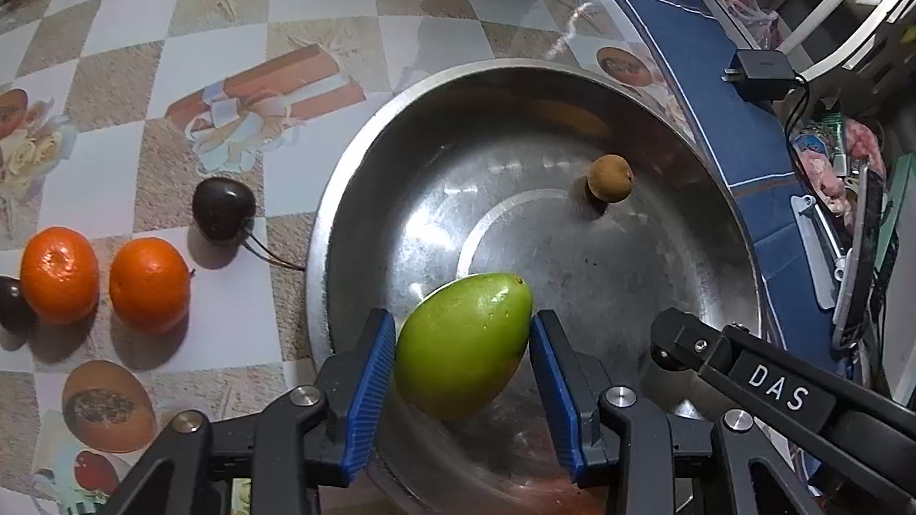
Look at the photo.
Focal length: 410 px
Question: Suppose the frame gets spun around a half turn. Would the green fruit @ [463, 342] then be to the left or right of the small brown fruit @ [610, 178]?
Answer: right

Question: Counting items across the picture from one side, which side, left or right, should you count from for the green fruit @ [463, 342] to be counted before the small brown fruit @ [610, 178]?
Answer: left

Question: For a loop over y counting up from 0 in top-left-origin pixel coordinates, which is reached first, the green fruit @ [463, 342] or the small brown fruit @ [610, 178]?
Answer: the small brown fruit

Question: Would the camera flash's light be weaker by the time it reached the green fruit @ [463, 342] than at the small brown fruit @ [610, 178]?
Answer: no

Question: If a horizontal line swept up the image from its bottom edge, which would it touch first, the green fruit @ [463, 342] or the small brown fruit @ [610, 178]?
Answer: the green fruit

